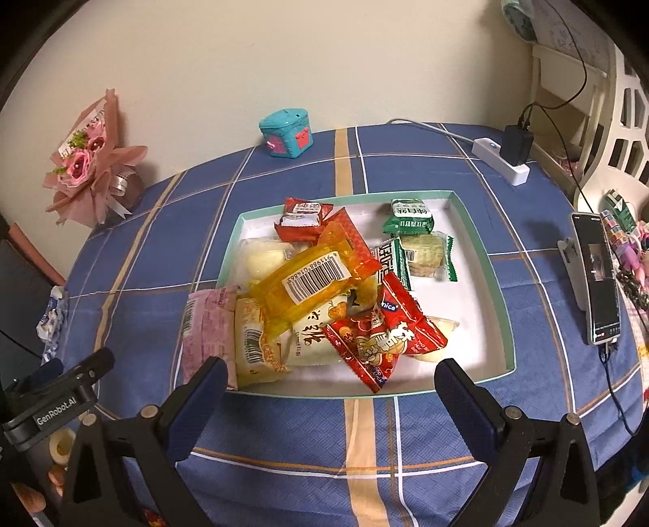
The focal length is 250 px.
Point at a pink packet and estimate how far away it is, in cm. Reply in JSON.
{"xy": [207, 328], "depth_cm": 19.2}
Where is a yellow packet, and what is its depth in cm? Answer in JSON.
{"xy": [308, 283], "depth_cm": 19.2}
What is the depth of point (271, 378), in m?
0.205
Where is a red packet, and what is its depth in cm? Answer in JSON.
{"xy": [385, 336], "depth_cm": 16.9}
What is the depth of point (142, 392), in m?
0.232
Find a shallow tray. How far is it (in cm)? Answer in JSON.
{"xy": [479, 247], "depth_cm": 23.4}
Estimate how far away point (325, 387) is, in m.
0.211
